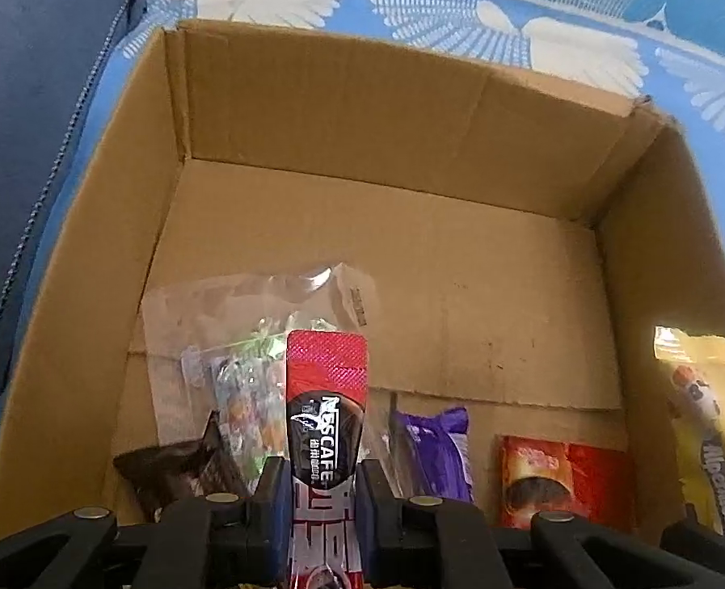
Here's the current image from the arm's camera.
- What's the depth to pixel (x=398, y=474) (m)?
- 0.265 m
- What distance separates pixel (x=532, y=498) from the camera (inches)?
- 10.4 in
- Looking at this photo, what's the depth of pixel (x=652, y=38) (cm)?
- 52.8 cm
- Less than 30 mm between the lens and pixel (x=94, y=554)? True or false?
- false
